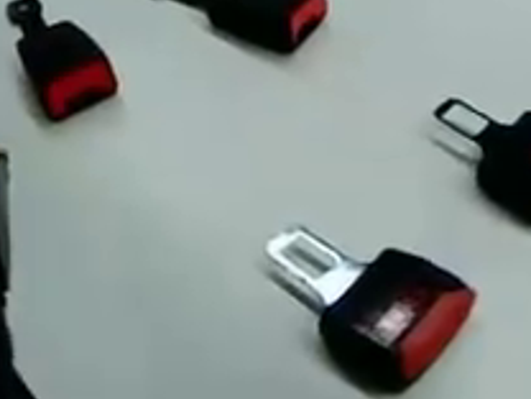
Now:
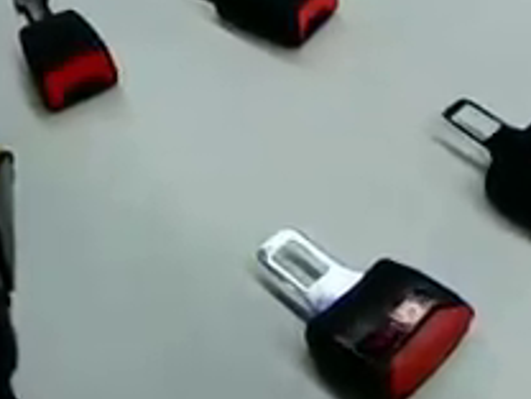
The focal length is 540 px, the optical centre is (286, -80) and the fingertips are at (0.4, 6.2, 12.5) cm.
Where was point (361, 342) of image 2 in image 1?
[374, 328]
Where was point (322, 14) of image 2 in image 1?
[313, 20]
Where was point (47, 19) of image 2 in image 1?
[42, 30]
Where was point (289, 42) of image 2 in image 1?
[282, 48]
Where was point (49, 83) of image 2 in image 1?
[50, 93]
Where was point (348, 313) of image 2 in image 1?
[358, 302]
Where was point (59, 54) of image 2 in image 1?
[59, 65]
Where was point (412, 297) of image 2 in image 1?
[418, 284]
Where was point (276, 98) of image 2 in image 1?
[271, 103]
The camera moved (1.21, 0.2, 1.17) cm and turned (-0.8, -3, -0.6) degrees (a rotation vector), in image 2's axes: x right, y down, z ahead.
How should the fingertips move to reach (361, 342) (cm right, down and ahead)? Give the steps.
Match in image 1: (374, 328)
Lens distortion: large, but it has little effect on this depth
Without the rotation = (374, 328) rotated by (0.8, 3, 0.6) degrees = (398, 321)
Parallax in x = 398 - 361 = 37 px
Pixels from centre = 398 - 286 = 112 px
Depth = (focal length * move right - pixels from centre * move ahead) / parallax = (540 * 1.21 - 112 * 1.17) / 37 = (653.4 - 131.04) / 37 = 522.36 / 37 = 14.1 cm
Right of the camera ~ 2.6 cm
Down from the camera ~ 14.3 cm
From the fingertips = (right, down, depth) - fingertips = (2.6, 14.3, 14.1) - (0.4, 6.2, 12.5) = (2.2, 8.1, 1.6) cm
Between the fingers? no
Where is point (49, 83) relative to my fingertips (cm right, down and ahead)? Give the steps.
Match in image 1: (50, 93)
Lens distortion: large, but it has little effect on this depth
Without the rotation = (50, 93) rotated by (0.8, 3, 0.6) degrees = (82, 79)
Parallax in x = 82 - 49 = 33 px
Pixels from centre = 82 - 286 = -204 px
Depth = (focal length * move right - pixels from centre * move ahead) / parallax = (540 * 1.21 - (-204) * 1.17) / 33 = (653.4 - (-238.68)) / 33 = 892.08 / 33 = 27.0 cm
Right of the camera ~ -13.2 cm
Down from the camera ~ 9.0 cm
From the fingertips = (right, down, depth) - fingertips = (-13.2, 9.0, 27.0) - (0.4, 6.2, 12.5) = (-13.6, 2.8, 14.5) cm
Between the fingers? no
